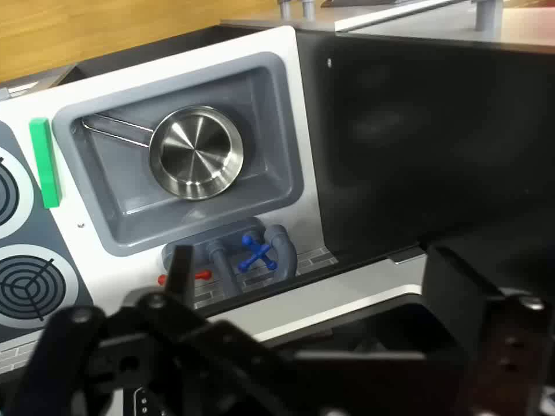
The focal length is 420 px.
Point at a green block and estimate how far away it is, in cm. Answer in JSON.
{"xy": [44, 161], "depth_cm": 43.0}
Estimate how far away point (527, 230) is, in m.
0.251
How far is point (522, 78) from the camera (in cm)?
22.4
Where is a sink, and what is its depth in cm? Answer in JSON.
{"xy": [117, 178], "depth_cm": 53.1}
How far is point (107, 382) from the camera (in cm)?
11.2
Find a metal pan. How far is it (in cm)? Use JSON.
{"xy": [195, 151], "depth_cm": 53.0}
